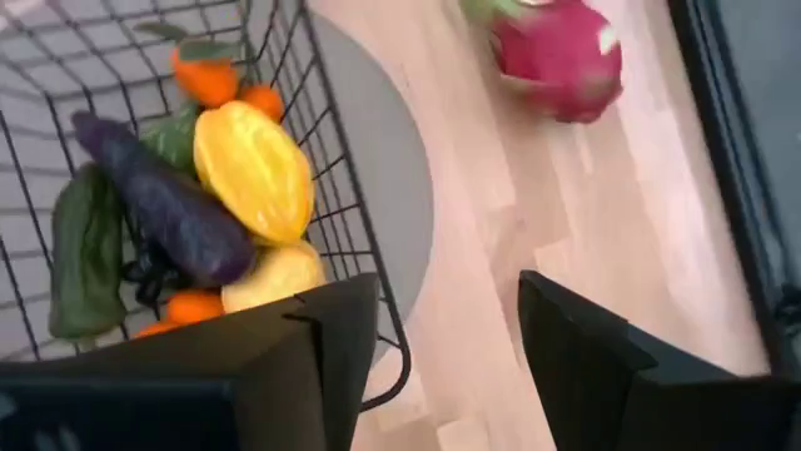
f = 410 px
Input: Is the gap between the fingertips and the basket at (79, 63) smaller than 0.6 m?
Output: Yes.
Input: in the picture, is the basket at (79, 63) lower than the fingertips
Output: No.
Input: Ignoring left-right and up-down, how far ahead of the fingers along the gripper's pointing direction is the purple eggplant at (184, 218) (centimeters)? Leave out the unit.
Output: 13.0
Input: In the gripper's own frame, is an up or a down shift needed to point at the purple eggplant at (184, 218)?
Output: down
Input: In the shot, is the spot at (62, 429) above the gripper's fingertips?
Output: No.
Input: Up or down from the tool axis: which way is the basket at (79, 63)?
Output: up
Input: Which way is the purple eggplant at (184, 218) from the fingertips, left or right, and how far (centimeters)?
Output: left 13.7
